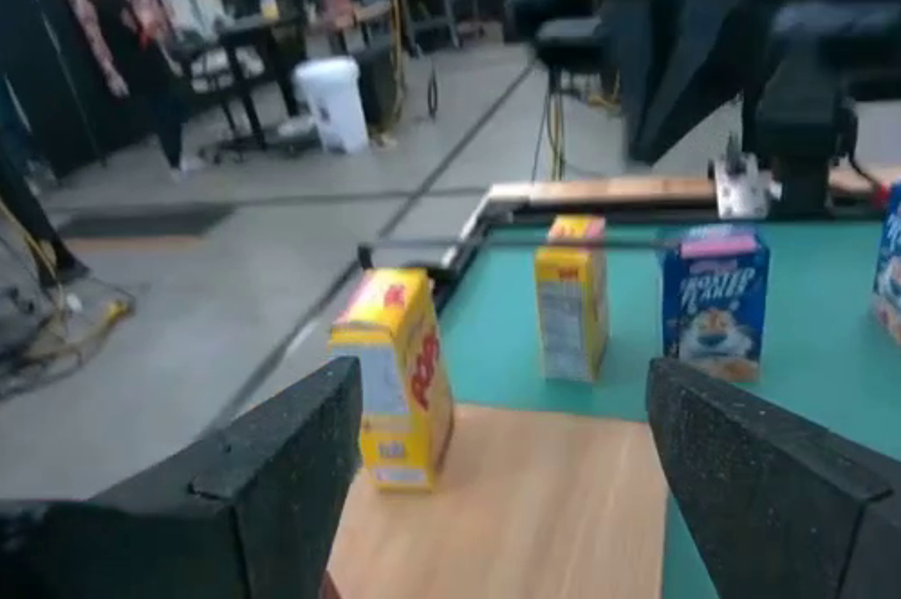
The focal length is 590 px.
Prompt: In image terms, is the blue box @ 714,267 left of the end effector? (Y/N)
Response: N

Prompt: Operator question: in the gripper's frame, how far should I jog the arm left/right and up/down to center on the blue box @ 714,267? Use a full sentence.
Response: The alignment correction needed for the blue box @ 714,267 in the tool frame is 174 mm to the right and 78 mm down.

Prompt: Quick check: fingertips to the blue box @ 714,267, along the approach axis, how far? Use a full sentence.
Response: In the pointing direction, the distance still to close between the jaws and the blue box @ 714,267 is 296 mm.

